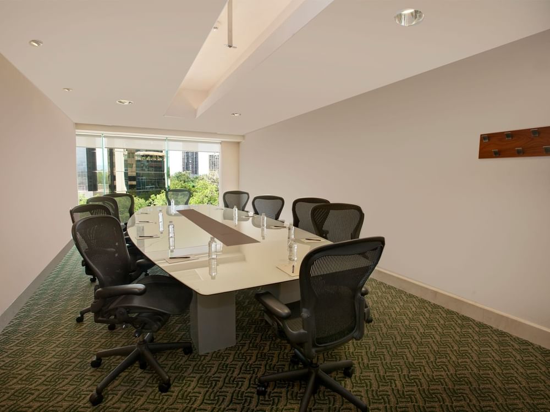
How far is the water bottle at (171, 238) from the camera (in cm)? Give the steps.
Endpoints: (171, 221), (171, 251)
True size ≈ 31.3 cm
Size in pixels = 251 - 221 = 30 px
Focal length ≈ 280 px
Depth = focal length · true size / size in pixels = 280 · 31.3 / 30 = 292.1 cm
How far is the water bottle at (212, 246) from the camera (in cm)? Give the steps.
Endpoints: (212, 237), (212, 258)
True size ≈ 16.7 cm
Size in pixels = 258 - 237 = 21 px
Depth = focal length · true size / size in pixels = 280 · 16.7 / 21 = 222.7 cm
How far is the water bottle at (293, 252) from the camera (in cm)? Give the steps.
Endpoints: (292, 241), (292, 261)
True size ≈ 17.1 cm
Size in pixels = 261 - 241 = 20 px
Depth = focal length · true size / size in pixels = 280 · 17.1 / 20 = 239.4 cm
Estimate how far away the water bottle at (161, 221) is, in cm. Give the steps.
Endpoints: (160, 209), (161, 233)
True size ≈ 30.3 cm
Size in pixels = √((161 - 160)² + (233 - 209)²) = 24 px
Depth = focal length · true size / size in pixels = 280 · 30.3 / 24 = 353.5 cm
